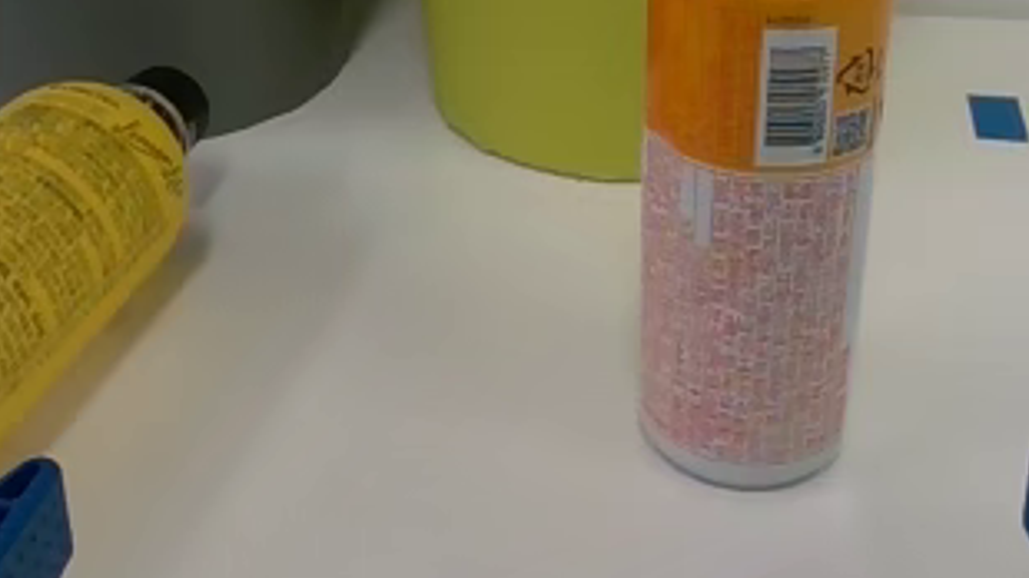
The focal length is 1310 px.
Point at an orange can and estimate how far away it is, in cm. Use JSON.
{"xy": [765, 187], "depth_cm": 27.2}
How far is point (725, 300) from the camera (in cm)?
28.7
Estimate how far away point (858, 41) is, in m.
0.26
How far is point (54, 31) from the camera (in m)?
0.45
